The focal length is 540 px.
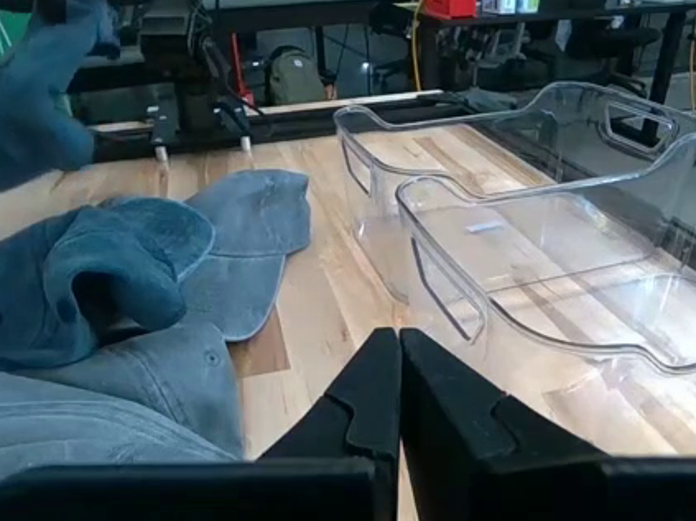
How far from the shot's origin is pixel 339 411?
6.9 centimetres

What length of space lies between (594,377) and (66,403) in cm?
28.2

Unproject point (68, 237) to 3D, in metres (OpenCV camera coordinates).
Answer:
(-0.136, -0.011, 0.261)

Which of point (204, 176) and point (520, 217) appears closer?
point (520, 217)

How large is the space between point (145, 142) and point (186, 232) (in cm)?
41.6

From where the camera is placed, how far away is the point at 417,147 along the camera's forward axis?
683 millimetres

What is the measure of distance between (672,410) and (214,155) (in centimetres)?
57.7

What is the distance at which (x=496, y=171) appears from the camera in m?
0.600

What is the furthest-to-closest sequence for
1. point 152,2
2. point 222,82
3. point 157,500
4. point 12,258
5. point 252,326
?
1. point 222,82
2. point 152,2
3. point 252,326
4. point 12,258
5. point 157,500

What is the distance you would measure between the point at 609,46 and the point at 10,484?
4.263 metres

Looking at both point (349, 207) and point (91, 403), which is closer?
point (91, 403)

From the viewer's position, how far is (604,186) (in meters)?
0.524

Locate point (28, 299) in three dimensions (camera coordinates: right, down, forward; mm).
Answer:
(-156, 19, 262)

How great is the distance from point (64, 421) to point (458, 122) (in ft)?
2.171

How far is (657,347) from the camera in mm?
337

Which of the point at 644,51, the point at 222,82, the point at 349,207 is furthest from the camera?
the point at 644,51

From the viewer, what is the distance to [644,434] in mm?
278

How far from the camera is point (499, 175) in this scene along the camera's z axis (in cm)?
59.1

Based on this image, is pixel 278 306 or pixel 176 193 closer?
pixel 278 306

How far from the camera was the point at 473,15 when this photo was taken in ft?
9.112

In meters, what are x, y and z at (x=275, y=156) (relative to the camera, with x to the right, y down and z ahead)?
(-0.091, -0.132, 0.677)

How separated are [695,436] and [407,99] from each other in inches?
26.17

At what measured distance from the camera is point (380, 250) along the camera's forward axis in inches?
18.01
